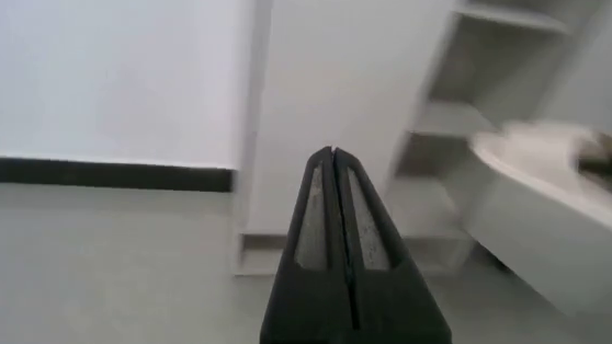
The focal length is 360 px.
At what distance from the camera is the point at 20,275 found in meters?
0.595

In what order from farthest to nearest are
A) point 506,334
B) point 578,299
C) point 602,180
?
point 506,334
point 578,299
point 602,180

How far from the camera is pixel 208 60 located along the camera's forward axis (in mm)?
650

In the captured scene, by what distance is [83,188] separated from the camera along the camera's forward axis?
2.456 ft

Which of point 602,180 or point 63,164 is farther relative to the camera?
point 63,164

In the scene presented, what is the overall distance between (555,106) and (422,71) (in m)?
0.225

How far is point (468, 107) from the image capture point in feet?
2.275

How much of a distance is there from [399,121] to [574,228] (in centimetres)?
30.4

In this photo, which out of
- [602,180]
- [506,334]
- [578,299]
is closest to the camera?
[602,180]

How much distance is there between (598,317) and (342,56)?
2.627 ft

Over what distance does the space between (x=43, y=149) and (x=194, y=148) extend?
0.292 metres

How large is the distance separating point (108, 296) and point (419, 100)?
0.588 m

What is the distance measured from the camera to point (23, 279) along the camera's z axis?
0.591m

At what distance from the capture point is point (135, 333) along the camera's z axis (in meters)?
0.559

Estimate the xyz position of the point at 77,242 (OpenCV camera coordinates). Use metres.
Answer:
(-0.427, 0.132, 0.658)

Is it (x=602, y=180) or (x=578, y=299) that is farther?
(x=578, y=299)

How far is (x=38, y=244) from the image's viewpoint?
2.104ft

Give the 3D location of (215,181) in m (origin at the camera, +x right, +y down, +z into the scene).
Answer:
(-0.202, 0.020, 0.797)

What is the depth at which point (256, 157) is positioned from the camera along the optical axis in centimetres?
50.0

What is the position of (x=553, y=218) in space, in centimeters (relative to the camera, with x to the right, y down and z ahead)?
(37.7, 7.1, 54.3)

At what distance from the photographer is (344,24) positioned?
0.410 meters

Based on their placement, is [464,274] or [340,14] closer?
[340,14]

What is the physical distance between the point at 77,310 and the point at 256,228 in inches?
12.48
